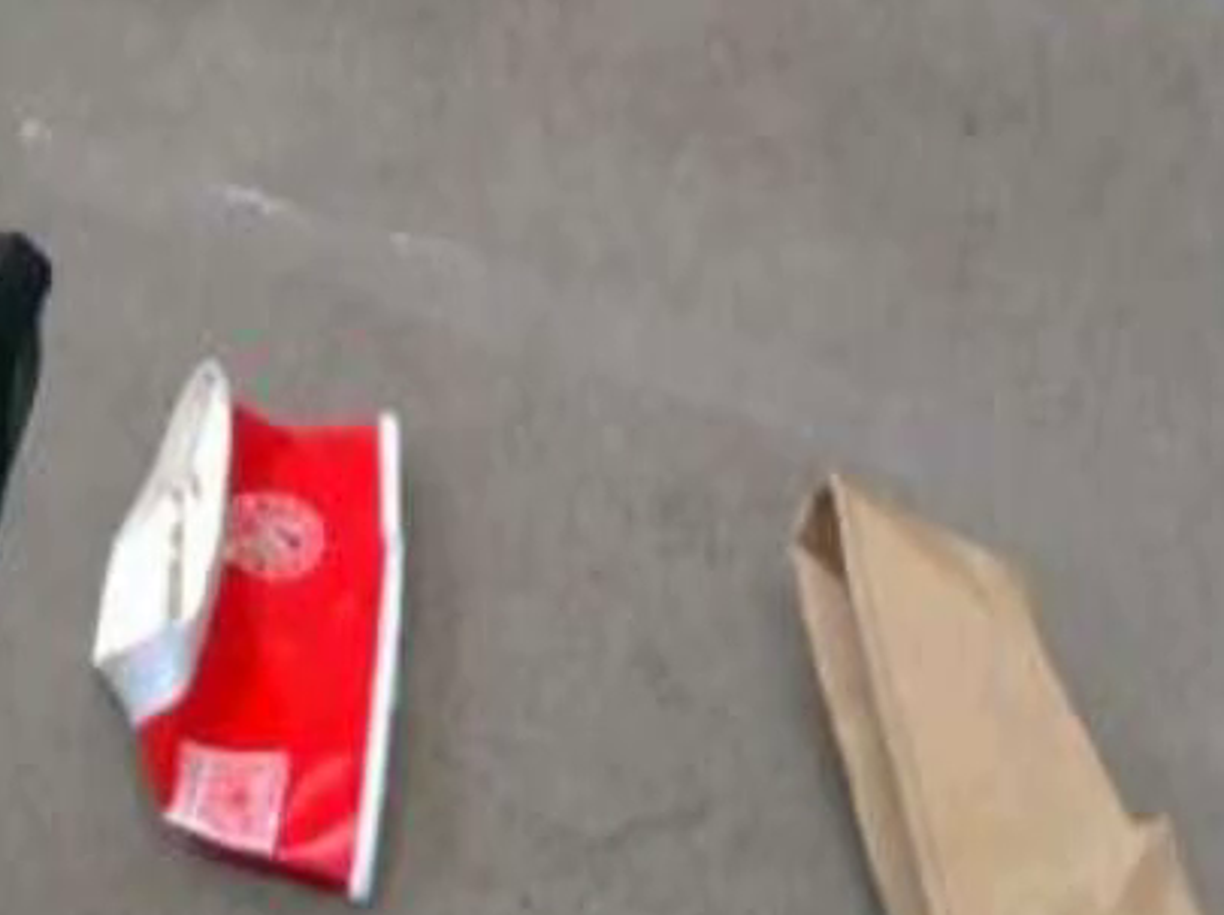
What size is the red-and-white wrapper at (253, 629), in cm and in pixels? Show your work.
Actual span ≈ 14.7 cm
Edge pixels: (221, 854), (282, 426)
Apparent span = √((282 - 221)² + (854 - 426)²) = 432 px
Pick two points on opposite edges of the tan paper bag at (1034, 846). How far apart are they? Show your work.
Actual span ≈ 7.7 cm
Edge pixels: (883, 901), (1125, 813)
Apparent span = √((1125 - 883)² + (901 - 813)²) = 258 px
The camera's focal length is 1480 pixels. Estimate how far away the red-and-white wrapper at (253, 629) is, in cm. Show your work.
Depth = focal length × actual span / apparent span = 1480 × 14.7 / 432 = 50.4 cm
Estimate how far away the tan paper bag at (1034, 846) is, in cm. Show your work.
Depth = focal length × actual span / apparent span = 1480 × 7.7 / 258 = 44.2 cm
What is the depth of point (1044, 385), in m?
0.681
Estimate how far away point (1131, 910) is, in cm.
43.2
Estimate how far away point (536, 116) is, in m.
0.782
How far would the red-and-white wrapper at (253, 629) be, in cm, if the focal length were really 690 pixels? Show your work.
Depth = focal length × actual span / apparent span = 690 × 14.7 / 432 = 23.5 cm
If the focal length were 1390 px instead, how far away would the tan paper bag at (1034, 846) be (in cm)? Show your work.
Depth = focal length × actual span / apparent span = 1390 × 7.7 / 258 = 41.5 cm
